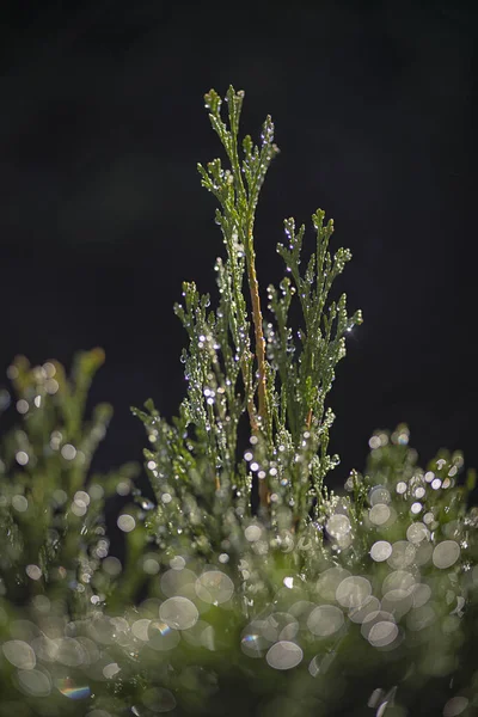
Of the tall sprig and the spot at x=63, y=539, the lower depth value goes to the spot at x=63, y=539.
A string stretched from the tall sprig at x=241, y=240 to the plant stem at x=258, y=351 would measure 30 millimeters.
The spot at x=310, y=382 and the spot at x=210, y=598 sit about 72 millimeters from each other.
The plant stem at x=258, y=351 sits 255 millimeters from the camera.
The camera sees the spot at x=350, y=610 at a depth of 187 millimeters.
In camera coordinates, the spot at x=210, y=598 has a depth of 186 millimeters.
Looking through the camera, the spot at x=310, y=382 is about 245 millimeters away.
